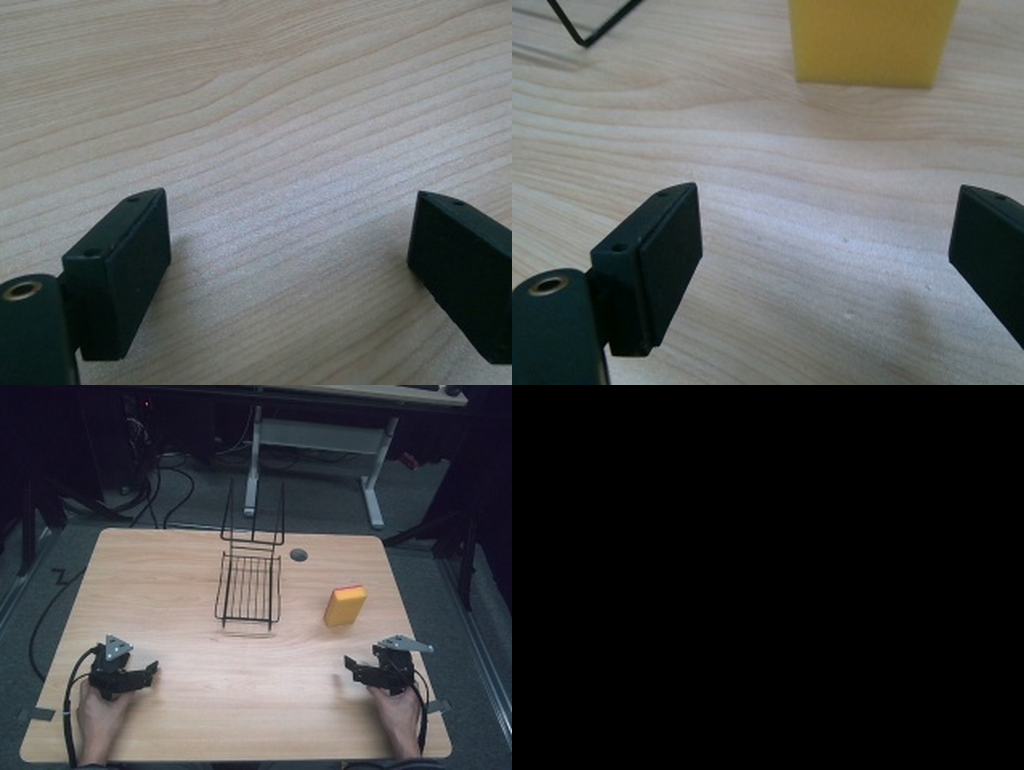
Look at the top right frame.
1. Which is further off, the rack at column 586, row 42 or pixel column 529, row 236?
The rack at column 586, row 42
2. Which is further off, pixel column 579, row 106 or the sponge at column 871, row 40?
Pixel column 579, row 106
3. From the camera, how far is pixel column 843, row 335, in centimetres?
About 11.6 cm
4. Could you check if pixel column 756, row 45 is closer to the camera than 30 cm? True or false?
True
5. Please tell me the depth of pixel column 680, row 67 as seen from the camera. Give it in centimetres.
About 20.1 cm
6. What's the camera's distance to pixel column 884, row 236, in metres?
About 0.132 m
